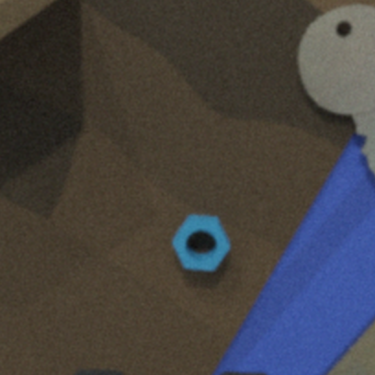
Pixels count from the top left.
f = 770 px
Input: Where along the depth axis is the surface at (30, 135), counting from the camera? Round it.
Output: 20cm.
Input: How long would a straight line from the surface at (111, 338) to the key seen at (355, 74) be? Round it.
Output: 10cm.
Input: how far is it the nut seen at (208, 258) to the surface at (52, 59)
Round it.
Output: 6cm.
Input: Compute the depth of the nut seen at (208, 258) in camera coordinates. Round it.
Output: 20cm.
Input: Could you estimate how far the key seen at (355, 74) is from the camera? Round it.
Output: 19cm.
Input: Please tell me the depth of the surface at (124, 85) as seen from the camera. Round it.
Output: 20cm.
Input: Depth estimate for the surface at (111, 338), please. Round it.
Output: 21cm.
